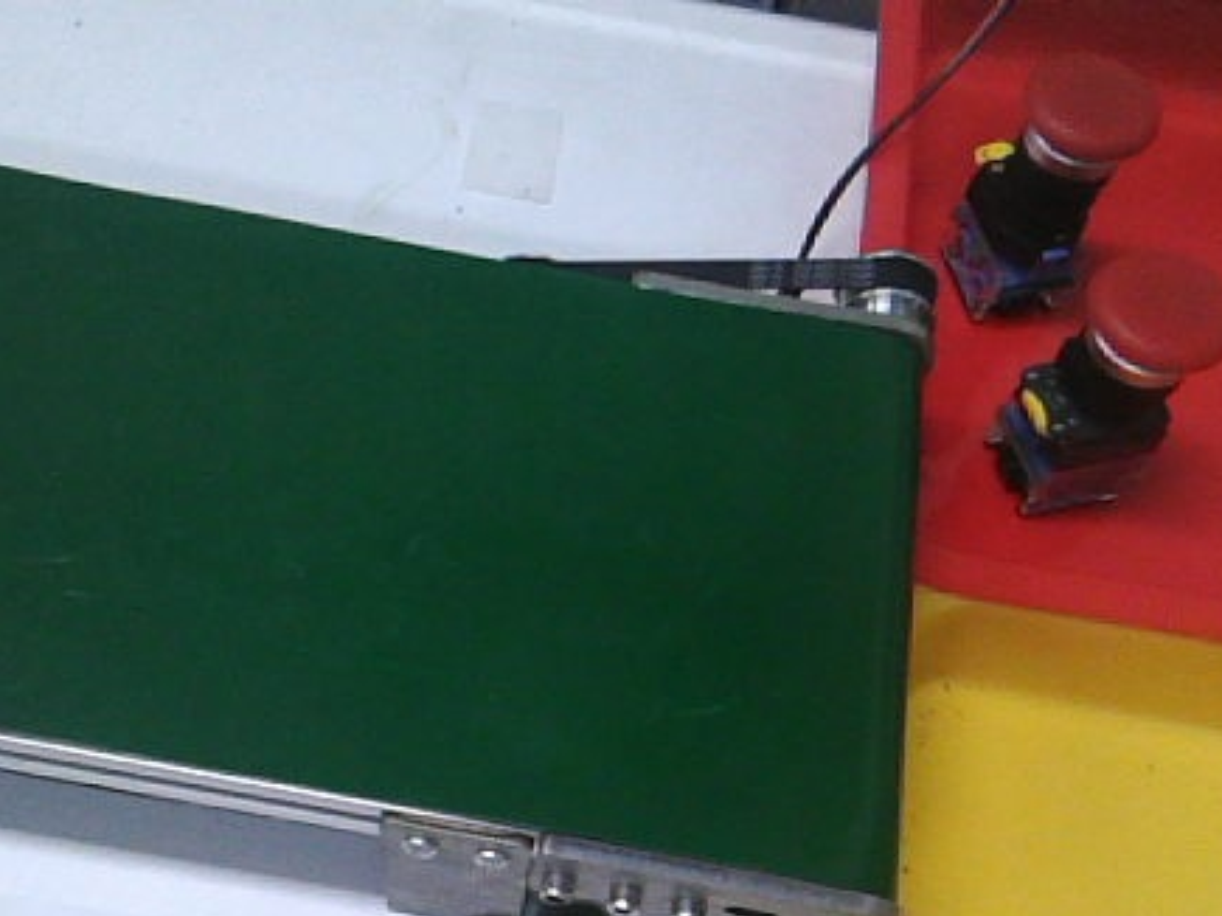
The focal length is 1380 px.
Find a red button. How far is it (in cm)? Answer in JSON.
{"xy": [1091, 110], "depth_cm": 38.6}
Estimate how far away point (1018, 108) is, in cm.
48.8
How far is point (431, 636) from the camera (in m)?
0.31
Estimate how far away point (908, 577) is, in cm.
32.6
